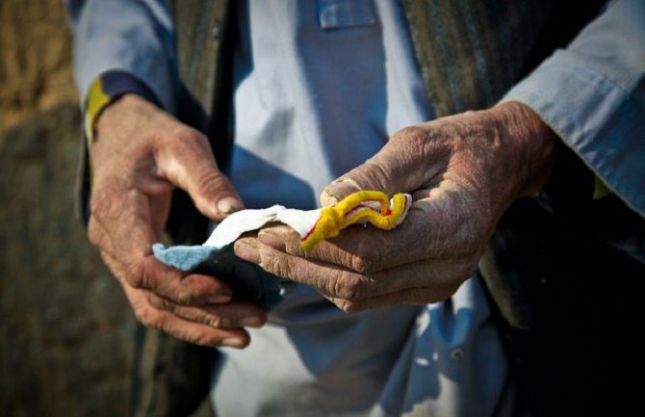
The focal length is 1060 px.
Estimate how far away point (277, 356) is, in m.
0.550
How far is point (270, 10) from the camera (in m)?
0.542
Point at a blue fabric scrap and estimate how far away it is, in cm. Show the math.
Pixel: (227, 271)
Opposite edges: (154, 244), (289, 292)
Span in the image = sqrt((289 - 154)^2 + (292 - 244)^2) = 143 px
Real span ≈ 6.5 cm
Depth = focal length * real span / span in the image = 1060 * 6.5 / 143 = 48.2 cm
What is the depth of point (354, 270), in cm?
41.6
